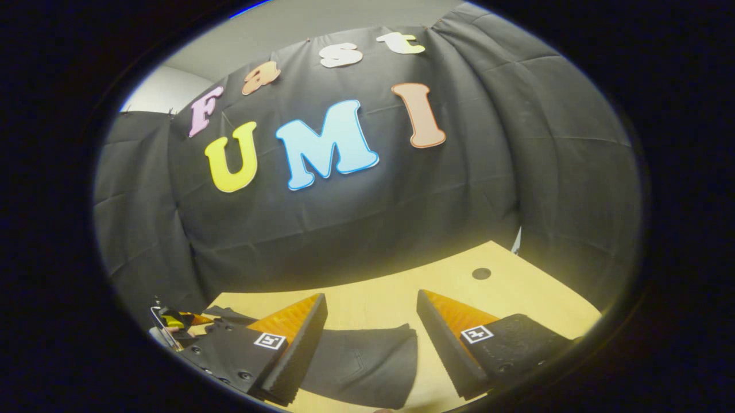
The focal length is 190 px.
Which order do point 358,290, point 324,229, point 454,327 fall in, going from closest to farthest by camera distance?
1. point 454,327
2. point 358,290
3. point 324,229

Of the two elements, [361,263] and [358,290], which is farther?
[361,263]

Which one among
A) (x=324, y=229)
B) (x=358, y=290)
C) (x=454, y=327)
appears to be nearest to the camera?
(x=454, y=327)

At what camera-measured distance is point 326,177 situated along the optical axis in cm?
59.3

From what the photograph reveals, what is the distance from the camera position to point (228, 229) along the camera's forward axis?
63.7 centimetres

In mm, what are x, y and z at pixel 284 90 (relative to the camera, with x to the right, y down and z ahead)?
(-364, -590, 563)

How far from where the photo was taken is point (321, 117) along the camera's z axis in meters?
0.573

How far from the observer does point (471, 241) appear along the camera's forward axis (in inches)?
26.99

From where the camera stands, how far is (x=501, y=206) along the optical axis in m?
0.638

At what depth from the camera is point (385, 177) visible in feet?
1.941

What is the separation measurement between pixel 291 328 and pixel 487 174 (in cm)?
78.6

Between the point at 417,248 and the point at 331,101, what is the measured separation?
720 millimetres

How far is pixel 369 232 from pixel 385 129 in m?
0.414

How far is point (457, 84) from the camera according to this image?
1.774 ft

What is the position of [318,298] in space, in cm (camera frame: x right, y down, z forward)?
(-4.2, 8.3, 13.4)

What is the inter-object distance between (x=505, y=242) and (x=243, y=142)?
4.157ft

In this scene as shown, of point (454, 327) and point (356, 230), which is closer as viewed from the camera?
point (454, 327)

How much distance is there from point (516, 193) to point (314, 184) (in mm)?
824

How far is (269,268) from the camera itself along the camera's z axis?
66.8 cm

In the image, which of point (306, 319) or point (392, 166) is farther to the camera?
point (392, 166)

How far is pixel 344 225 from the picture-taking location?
2.040ft

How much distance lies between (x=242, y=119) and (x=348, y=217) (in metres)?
0.700

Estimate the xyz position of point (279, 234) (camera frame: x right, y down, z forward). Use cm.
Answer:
(-33.9, 10.0, 63.6)
